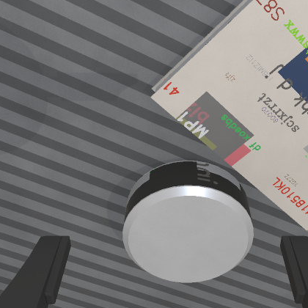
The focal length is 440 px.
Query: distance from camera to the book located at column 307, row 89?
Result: 246 millimetres
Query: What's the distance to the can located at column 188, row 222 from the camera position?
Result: 275 millimetres
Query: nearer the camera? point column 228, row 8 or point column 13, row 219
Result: point column 228, row 8
